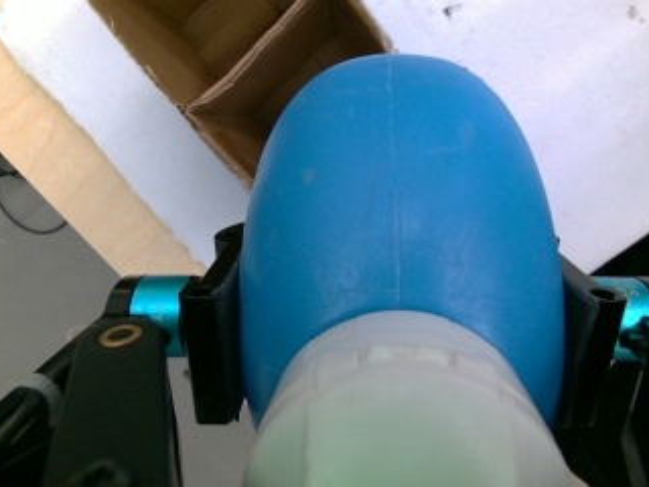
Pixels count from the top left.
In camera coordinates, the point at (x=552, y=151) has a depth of 36.2 centimetres.
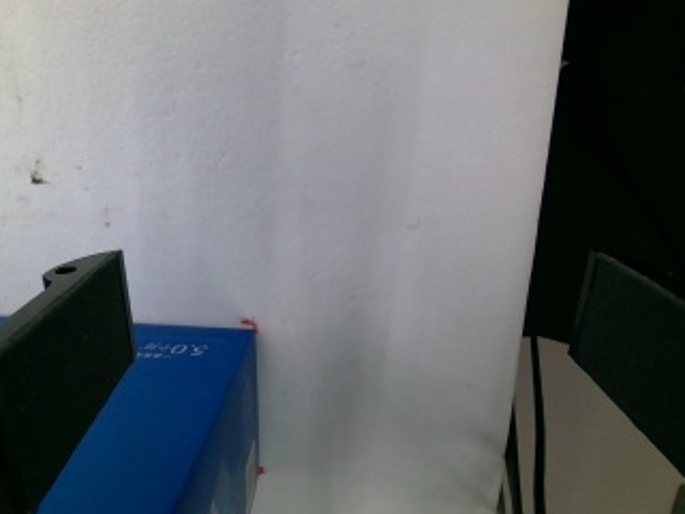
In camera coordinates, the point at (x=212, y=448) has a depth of 16.8 centimetres.
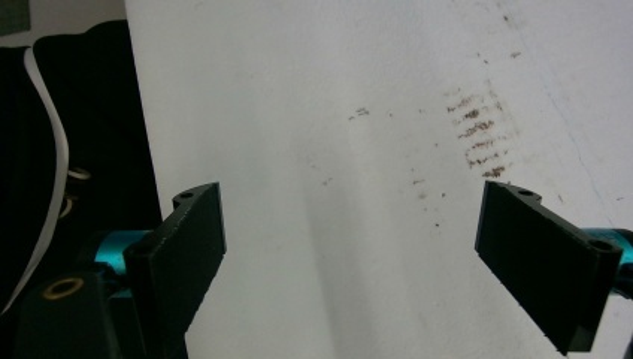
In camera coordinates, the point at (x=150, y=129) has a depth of 25.0 centimetres.
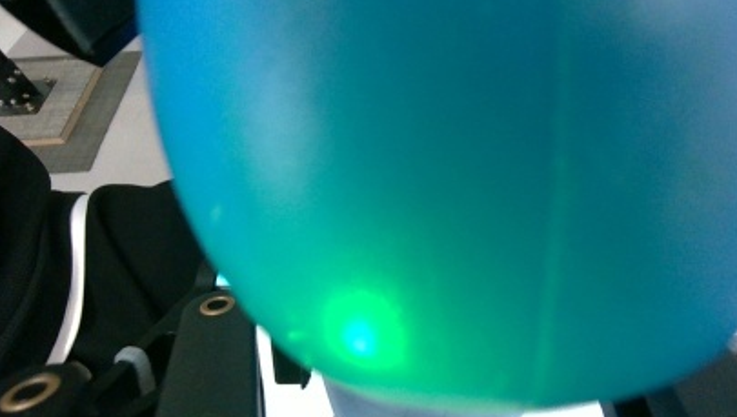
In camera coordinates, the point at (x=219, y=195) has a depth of 6.1 centimetres.
